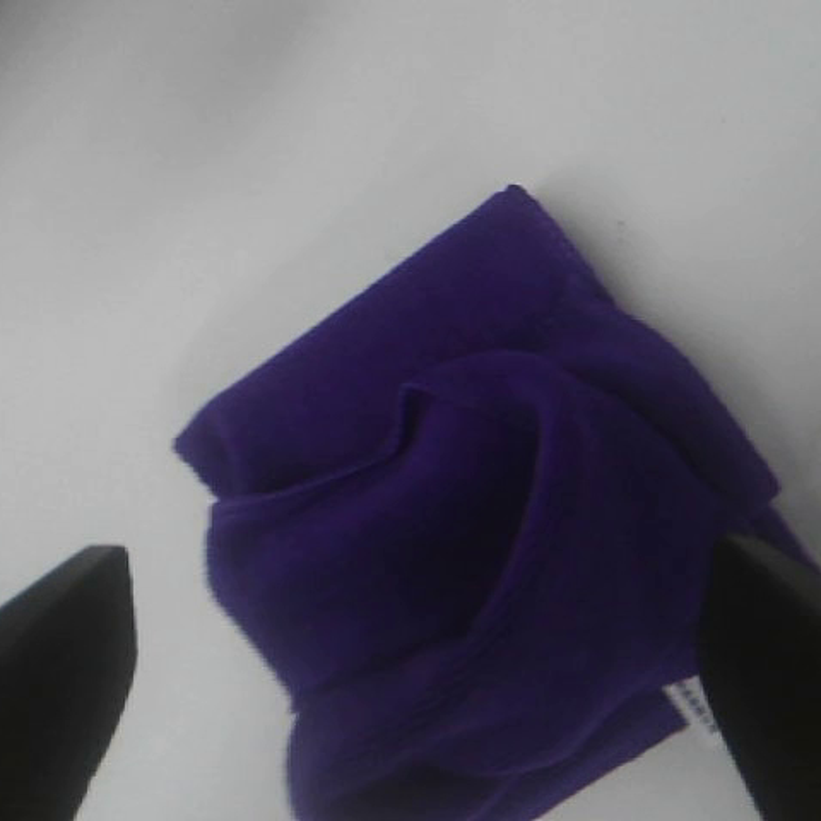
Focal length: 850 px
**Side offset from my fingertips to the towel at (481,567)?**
Relative to the jaws, the side-to-side position of the towel at (481,567) is 1.7 cm right.

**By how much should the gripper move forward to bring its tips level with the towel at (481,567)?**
Ignoring sideways offset, the towel at (481,567) is ahead of the fingertips along the approach axis by 6.9 cm.

